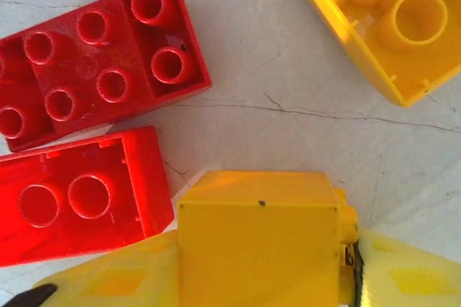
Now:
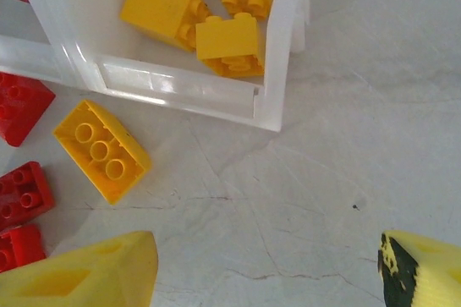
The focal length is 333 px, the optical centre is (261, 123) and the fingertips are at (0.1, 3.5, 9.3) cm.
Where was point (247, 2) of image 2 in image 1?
out of view
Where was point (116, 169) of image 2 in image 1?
[421, 19]
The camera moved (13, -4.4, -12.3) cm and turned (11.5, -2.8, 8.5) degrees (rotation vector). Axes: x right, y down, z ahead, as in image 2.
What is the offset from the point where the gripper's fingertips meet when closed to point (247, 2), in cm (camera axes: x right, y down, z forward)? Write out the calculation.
Match in image 1: out of view, so can't triangulate
Depth by eye ≈ 19.6 cm
Right of the camera = (x − centre x) × depth / focal length = (247 − 261) × 19.6 / 333 = -0.8 cm
Down from the camera = (y − centre y) × depth / focal length = (2 − 123) × 19.6 / 333 = -7.1 cm
From the fingertips = (right, down, depth) − fingertips = (-0.8, -7.1, 19.6) − (0.1, 3.5, 9.3) = (-0.9, -10.6, 10.3) cm
Would closing now pinch that exact spot? no
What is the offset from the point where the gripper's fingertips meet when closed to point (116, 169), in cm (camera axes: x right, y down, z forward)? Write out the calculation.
Match in image 1: (421, 19)
Lens distortion: small
Without the rotation = (421, 19) rotated by (-11.5, 2.8, -8.5) degrees = (421, 64)
Parallax in x = 421 − 116 = 305 px
Pixels from centre = 421 − 261 = 160 px
Depth = (focal length × move right − pixels from centre × move ahead) / parallax = (333 × 13 − 160 × (-12.3)) / 305 = (4329 − (-1968)) / 305 = 6297 / 305 = 20.6 cm
Right of the camera = (x − centre x) × depth / focal length = (116 − 261) × 20.6 / 333 = -9.0 cm
Down from the camera = (y − centre y) × depth / focal length = (169 − 123) × 20.6 / 333 = 2.8 cm
From the fingertips = (right, down, depth) − fingertips = (-9.0, 2.8, 20.6) − (0.1, 3.5, 9.3) = (-9.1, -0.7, 11.3) cm
Would closing now pinch that exact spot? no
